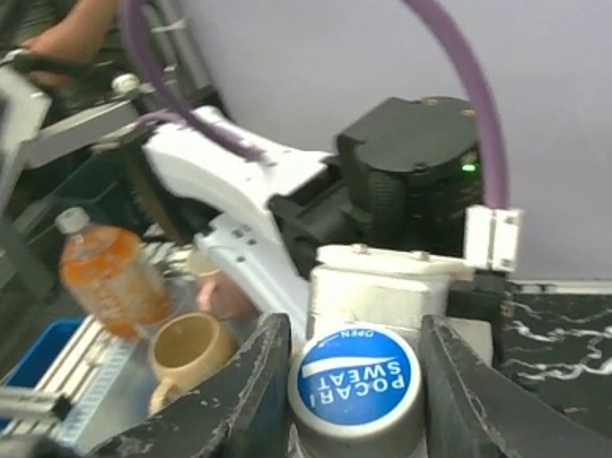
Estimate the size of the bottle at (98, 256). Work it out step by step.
Actual size ≈ 18.5 cm
Opposite edges: (66, 209), (145, 325)
Apparent size = sqrt((145 - 66)^2 + (325 - 209)^2) = 140 px
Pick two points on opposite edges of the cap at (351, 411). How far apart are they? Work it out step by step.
Actual size ≈ 2.6 cm
Opposite edges: (292, 414), (423, 408)
Apparent size = sqrt((423 - 292)^2 + (414 - 408)^2) = 131 px
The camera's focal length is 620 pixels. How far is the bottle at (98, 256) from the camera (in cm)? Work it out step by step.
Distance = focal length * actual size / apparent size = 620 * 18.5 / 140 = 81.9 cm
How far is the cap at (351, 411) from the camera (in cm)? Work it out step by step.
Distance = focal length * actual size / apparent size = 620 * 2.6 / 131 = 12.3 cm
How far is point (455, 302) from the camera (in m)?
0.187
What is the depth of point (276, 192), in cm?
37.9
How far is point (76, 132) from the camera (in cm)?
72.8
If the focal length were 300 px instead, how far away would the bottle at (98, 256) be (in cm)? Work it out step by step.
Distance = focal length * actual size / apparent size = 300 * 18.5 / 140 = 39.6 cm
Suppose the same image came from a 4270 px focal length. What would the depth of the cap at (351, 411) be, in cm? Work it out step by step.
Distance = focal length * actual size / apparent size = 4270 * 2.6 / 131 = 84.7 cm
